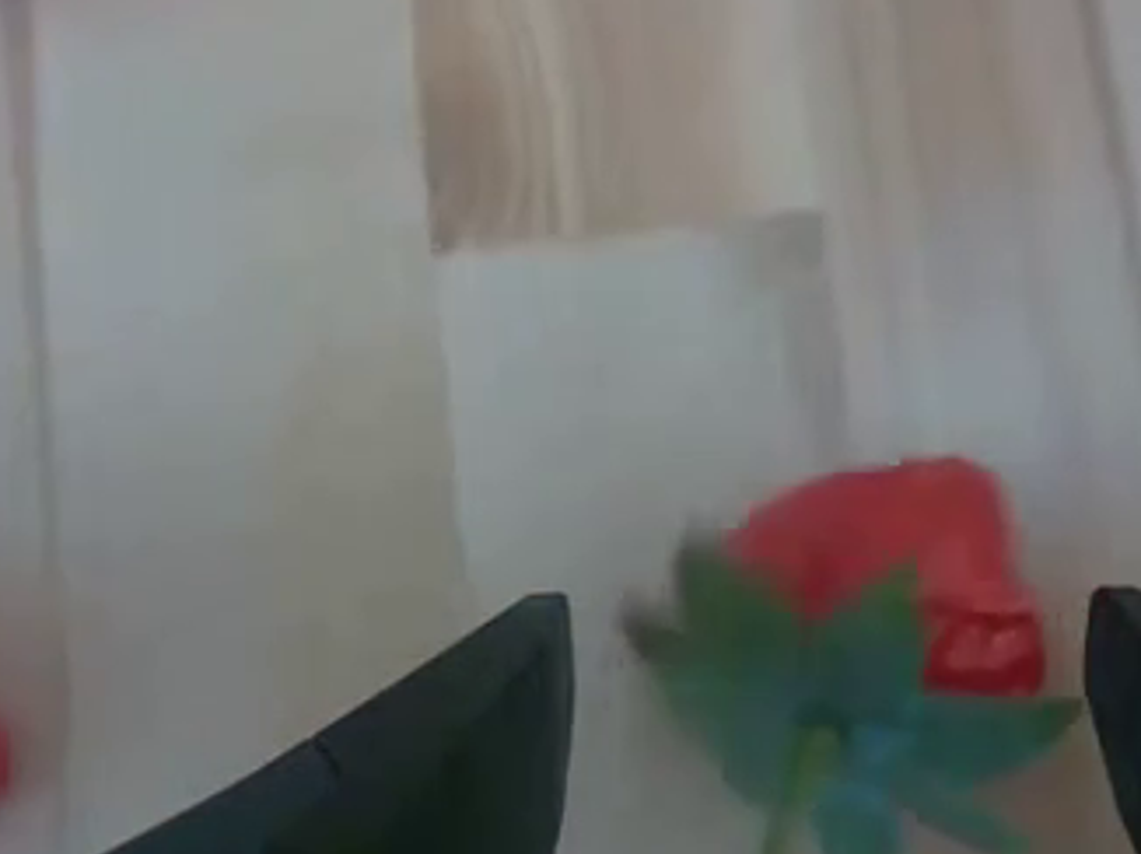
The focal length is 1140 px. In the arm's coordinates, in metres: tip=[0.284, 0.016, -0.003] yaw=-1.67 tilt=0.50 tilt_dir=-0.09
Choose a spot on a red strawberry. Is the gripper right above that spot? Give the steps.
Red strawberry: at (869, 614)
Going straight down, the gripper lands at: (833, 630)
Offset right in the picture ≈ 0.004 m
Offset up in the picture ≈ 0.001 m
Picture right, in the arm's axes = (cos(yaw), sin(yaw)) = (cos(-1.67), sin(-1.67)) = (-0.099, -0.995)
Picture up, in the arm's axes = (-sin(yaw), cos(yaw)) = (0.995, -0.099)
Move = offset right * picture right + offset up * picture up = 0.004 * (-0.099, -0.995) + 0.001 * (0.995, -0.099) = (0.001, -0.004) m
Goal = tip + move = (0.284, 0.016) + (0.001, -0.004) = (0.285, 0.012) m
Length of the move = sqrt(0.001^2 + (-0.004)^2) = 0.004 m
Lined up (within 0.02 m)? 0.004 < 0.02, so yes
